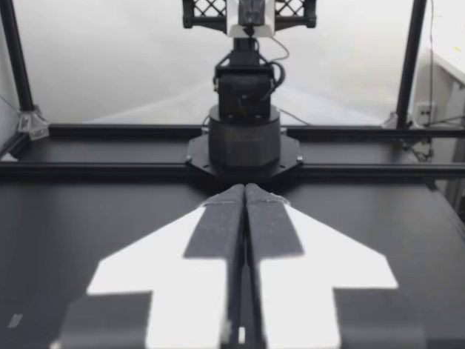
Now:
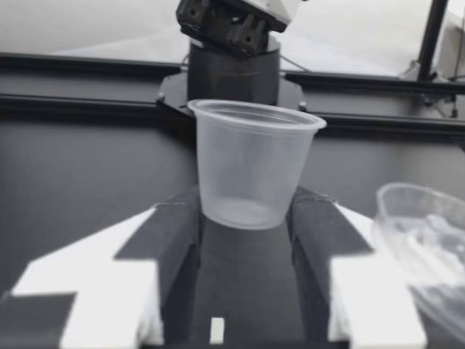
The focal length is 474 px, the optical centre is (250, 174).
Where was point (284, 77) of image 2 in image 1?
[286, 133]
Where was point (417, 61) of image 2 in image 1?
[395, 113]
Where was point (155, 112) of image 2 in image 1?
[185, 170]
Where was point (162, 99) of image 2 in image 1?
[190, 161]
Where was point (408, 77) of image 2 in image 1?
[388, 126]
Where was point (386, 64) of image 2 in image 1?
[373, 112]
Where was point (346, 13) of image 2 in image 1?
[336, 73]
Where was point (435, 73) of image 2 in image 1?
[411, 121]
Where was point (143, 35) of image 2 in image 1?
[168, 99]
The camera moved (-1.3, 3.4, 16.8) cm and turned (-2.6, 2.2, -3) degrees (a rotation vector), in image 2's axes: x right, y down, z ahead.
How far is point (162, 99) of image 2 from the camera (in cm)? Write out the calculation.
Match in image 1: (190, 161)
Lens distortion: small
Corrected for the turn = (190, 161) rotated by (2.6, -2.2, 3) degrees = (173, 136)
Disparity in y = 136 − 99 = 37 px
Pixels from centre = 136 − 174 = -38 px
Depth = (focal length × move down − pixels from centre × move ahead) ÷ disparity = (474 × 3.4 − (-38) × 16.8) ÷ 37 = (1611.6 − (-638.4)) ÷ 37 = 2250 ÷ 37 = 60.8 cm
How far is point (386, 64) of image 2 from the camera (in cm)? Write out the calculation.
Match in image 1: (373, 112)
Lens distortion: small
Corrected for the turn = (373, 112) rotated by (2.6, -2.2, 3) degrees = (358, 97)
Disparity in y = 97 − 64 = 33 px
Pixels from centre = 97 − 174 = -77 px
Depth = (focal length × move down − pixels from centre × move ahead) ÷ disparity = (474 × 3.4 − (-77) × 16.8) ÷ 33 = (1611.6 − (-1293.6)) ÷ 33 = 2905.2 ÷ 33 = 88.0 cm
